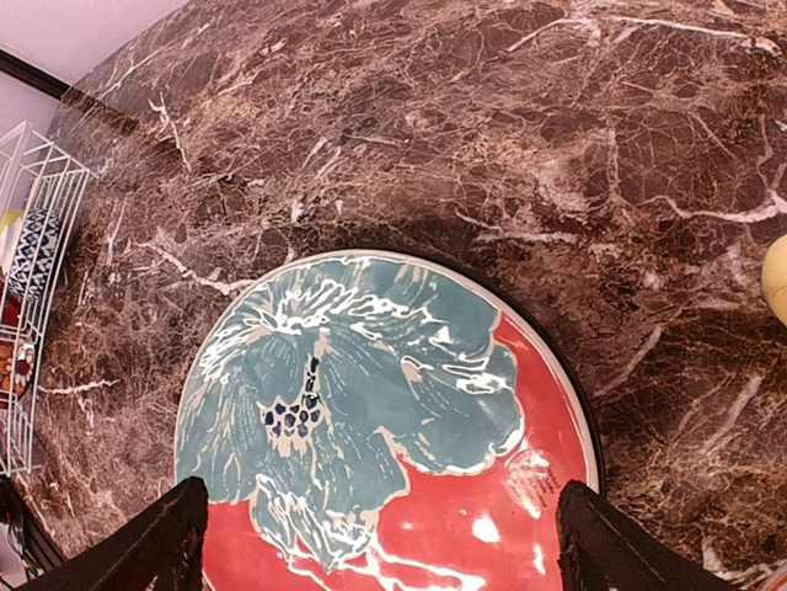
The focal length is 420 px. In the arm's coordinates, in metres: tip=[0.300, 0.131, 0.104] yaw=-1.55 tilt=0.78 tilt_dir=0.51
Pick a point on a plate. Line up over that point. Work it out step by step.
Plate: pixel (384, 430)
Where the gripper would land: (461, 462)
Error right in the picture ≈ -0.034 m
Error up in the picture ≈ 0.013 m
Picture right, in the arm's axes = (cos(yaw), sin(yaw)) = (cos(-1.55), sin(-1.55)) = (0.021, -1.000)
Picture up, in the arm's axes = (-sin(yaw), cos(yaw)) = (1.000, 0.021)
Move = error right * picture right + error up * picture up = -0.034 * (0.021, -1.000) + 0.013 * (1.000, 0.021) = (0.012, 0.034) m
Target = tip + move = (0.300, 0.131) + (0.012, 0.034) = (0.312, 0.165) m
Length of the move = sqrt(0.012^2 + 0.034^2) = 0.036 m
Lined up to begin with (within 0.02 m)? 0.036 >= 0.02, so no
